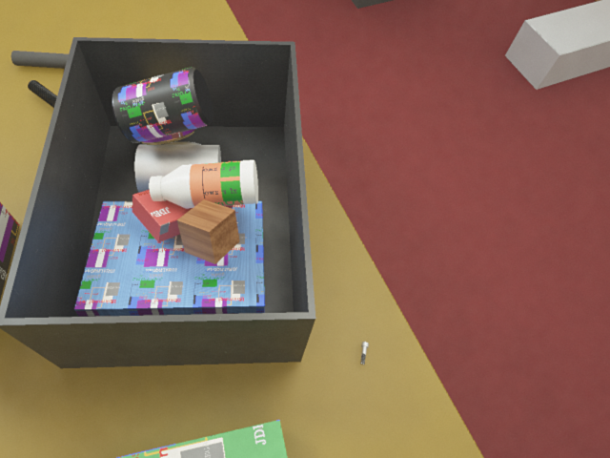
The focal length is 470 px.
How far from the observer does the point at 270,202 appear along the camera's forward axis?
717 mm

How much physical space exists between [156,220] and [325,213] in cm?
27.2

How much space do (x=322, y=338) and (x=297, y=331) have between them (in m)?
0.140

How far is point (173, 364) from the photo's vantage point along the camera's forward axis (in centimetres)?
58.5

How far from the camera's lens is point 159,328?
1.505ft

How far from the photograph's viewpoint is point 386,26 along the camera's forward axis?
238.7 centimetres

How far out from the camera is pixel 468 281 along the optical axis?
171.3cm

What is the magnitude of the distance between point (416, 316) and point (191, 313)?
1.214m

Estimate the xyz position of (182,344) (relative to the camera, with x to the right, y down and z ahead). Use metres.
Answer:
(-0.135, 0.127, 0.511)

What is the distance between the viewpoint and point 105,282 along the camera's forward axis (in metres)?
0.547

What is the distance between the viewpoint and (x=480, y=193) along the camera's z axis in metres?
1.917

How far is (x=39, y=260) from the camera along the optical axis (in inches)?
19.76

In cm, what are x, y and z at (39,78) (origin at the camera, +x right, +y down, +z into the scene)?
(-46.5, -26.3, 80.3)

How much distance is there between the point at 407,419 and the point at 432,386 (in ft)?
0.177

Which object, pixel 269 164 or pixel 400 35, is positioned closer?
pixel 269 164

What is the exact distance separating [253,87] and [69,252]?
354mm

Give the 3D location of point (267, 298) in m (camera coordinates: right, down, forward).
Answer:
(-0.052, 0.095, 0.640)

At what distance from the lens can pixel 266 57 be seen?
0.666 m

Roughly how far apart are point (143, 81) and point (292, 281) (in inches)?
12.82
